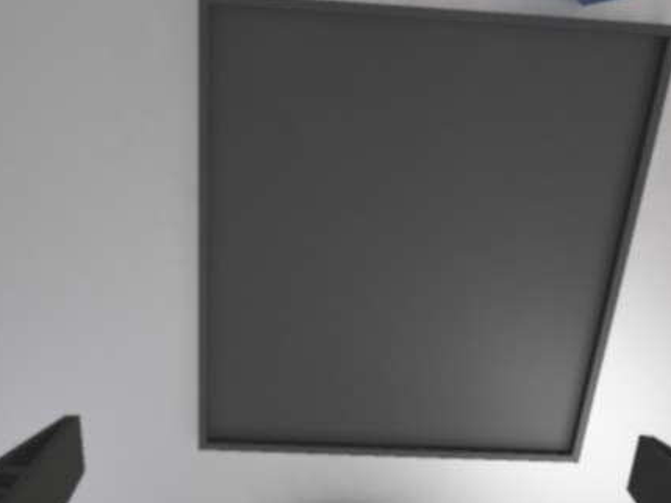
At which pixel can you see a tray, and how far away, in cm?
[413,222], 38.5 cm

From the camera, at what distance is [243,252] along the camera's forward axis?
0.383 meters

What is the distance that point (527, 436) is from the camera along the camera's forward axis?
0.433 metres

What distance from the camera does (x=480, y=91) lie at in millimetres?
366

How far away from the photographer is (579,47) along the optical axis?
36.2 cm

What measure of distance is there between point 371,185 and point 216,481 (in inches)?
9.37

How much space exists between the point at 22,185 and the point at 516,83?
0.297 meters

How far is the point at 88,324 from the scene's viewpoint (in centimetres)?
39.3

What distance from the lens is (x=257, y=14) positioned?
1.137 ft

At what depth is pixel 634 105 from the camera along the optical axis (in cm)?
37.4

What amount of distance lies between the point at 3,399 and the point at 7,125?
0.182 meters

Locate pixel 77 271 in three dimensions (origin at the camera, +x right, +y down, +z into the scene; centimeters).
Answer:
(-16.2, 1.2, 38.3)

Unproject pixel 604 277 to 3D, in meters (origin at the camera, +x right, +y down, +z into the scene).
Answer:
(0.173, 0.017, 0.403)

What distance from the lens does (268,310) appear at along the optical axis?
15.55 inches
